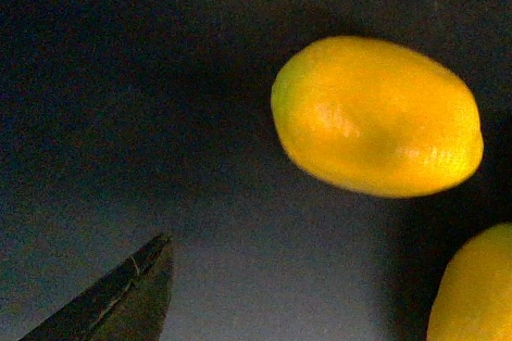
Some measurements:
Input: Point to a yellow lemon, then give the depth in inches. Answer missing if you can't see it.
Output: (377, 115), 5.5 in
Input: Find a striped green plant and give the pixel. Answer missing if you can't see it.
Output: missing
